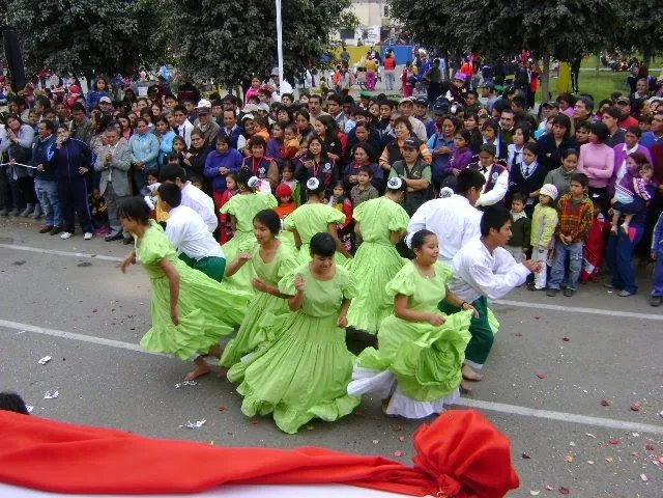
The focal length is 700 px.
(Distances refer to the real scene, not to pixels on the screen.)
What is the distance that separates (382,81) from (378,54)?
4167 mm

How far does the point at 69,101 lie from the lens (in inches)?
611

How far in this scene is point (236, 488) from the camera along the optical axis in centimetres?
219

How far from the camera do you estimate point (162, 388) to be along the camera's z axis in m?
6.07

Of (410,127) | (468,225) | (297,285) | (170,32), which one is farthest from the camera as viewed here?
(170,32)

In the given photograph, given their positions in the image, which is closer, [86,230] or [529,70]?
[86,230]

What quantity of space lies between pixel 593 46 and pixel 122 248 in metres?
9.19

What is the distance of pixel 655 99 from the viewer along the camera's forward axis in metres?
10.3

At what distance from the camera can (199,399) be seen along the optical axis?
583 cm

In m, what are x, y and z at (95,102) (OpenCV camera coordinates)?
(-4.93, -3.07, 14.70)

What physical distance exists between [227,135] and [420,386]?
636 centimetres

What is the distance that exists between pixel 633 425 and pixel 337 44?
460 inches

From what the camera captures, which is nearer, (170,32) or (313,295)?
(313,295)

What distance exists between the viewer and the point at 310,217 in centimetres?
678

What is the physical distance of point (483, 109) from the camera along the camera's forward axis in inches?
403

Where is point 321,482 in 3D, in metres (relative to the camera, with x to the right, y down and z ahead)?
(-0.03, 0.74, 2.23)

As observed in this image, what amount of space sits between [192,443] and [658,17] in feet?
55.4

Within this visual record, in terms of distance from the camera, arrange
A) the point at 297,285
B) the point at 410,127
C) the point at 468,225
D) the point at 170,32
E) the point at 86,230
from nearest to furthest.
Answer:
the point at 297,285
the point at 468,225
the point at 410,127
the point at 86,230
the point at 170,32

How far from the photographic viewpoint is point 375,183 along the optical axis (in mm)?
8516

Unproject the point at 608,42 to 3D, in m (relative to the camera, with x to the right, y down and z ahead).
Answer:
(5.23, -3.90, 13.24)

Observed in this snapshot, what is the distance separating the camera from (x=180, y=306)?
5941 millimetres

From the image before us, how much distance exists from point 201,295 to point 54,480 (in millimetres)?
3938

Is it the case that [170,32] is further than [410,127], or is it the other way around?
[170,32]
